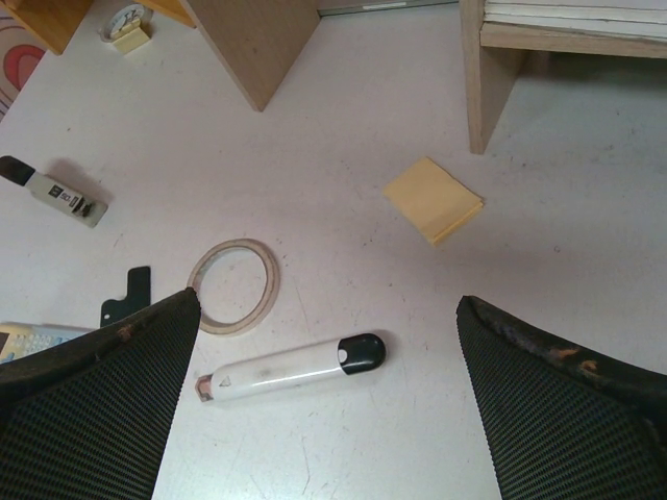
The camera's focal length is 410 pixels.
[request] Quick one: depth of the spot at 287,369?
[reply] 317 mm
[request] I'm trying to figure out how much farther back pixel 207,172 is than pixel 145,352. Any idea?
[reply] 353 mm
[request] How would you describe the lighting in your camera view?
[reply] Fairly even indoor light, with soft shadows
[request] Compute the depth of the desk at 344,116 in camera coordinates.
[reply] 427 mm
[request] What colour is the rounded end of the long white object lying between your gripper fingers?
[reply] The rounded end is black.
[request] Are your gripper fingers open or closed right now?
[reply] My gripper fingers are open, with a wide gap between them.
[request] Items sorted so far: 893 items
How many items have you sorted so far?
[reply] 893 items
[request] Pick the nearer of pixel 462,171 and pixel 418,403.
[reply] pixel 418,403
